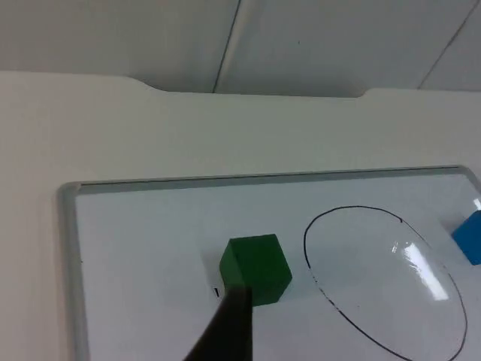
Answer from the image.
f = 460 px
- Relative to the camera, where is the drawn circle? Axes are x right, y down, z forward; units are mm.
= (133, 41, 569)
